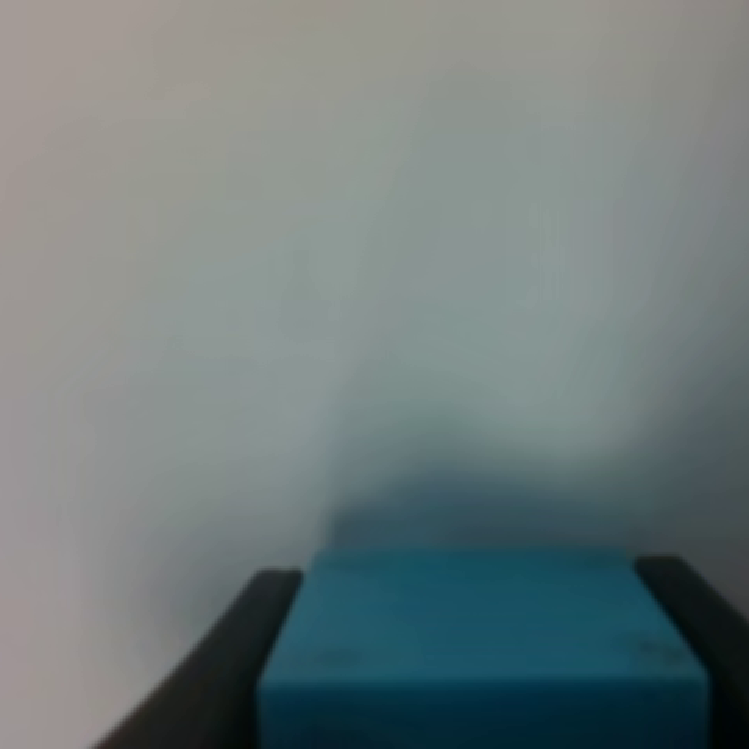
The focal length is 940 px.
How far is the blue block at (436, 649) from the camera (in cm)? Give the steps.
Real span ≈ 4.7 cm
Edges: (273, 649), (688, 649)
Apparent span = 688 - 273 = 415 px
Distance from the camera = focal length * real span / apparent span = 940 * 4.7 / 415 = 10.6 cm
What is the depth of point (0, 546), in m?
0.152
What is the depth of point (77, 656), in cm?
9.5
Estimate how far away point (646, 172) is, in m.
0.127
